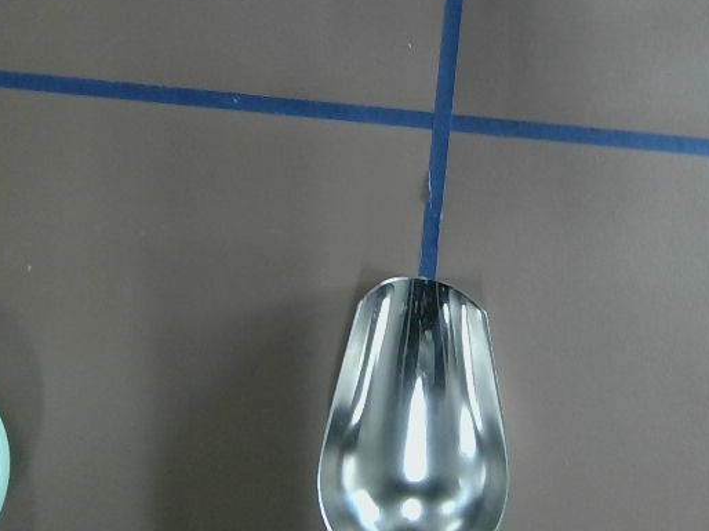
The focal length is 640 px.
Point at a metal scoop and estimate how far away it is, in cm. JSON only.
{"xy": [414, 455], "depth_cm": 33.6}
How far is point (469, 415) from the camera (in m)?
0.343
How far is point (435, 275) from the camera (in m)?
0.367
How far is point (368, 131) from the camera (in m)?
0.367
